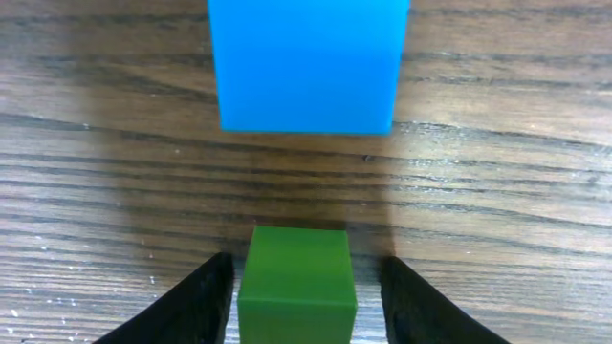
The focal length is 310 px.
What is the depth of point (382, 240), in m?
0.092
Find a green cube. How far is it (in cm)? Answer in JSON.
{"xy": [296, 297], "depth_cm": 6.7}
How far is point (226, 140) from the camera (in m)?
0.078
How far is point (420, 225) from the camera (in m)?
0.090
